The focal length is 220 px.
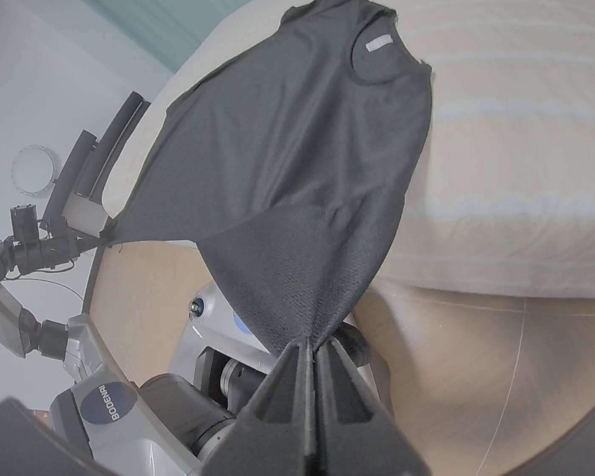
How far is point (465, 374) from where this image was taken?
1.125ft

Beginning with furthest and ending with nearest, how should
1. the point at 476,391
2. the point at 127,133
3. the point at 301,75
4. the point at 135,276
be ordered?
1. the point at 127,133
2. the point at 135,276
3. the point at 476,391
4. the point at 301,75

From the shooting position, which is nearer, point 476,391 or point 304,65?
point 304,65

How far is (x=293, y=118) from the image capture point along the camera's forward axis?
0.685ft

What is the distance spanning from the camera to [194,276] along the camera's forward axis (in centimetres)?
93.7

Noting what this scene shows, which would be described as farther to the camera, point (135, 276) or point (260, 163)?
point (135, 276)

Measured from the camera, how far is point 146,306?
1.11 metres

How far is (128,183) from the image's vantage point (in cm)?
55.6

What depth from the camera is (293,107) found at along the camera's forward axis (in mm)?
217

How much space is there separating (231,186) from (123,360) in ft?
5.34

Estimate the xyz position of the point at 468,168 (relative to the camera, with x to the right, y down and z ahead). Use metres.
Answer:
(0.115, -0.046, 0.118)

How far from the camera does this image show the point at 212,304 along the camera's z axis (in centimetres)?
42.7

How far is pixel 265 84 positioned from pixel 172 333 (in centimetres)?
107.6

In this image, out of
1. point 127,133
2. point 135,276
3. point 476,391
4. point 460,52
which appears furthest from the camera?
point 127,133

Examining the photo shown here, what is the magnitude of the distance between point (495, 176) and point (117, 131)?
8.807 ft

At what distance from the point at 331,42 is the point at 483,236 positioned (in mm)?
309

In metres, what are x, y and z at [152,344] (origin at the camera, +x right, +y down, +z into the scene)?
(-0.770, 0.567, 0.983)

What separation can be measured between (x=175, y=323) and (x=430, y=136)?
1133 millimetres

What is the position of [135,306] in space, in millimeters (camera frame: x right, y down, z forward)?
(-1037, 445, 1191)

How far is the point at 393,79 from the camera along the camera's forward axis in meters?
0.17

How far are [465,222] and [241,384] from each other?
1.541 ft

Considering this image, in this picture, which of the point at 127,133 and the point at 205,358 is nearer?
the point at 205,358

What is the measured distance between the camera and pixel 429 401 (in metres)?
0.36
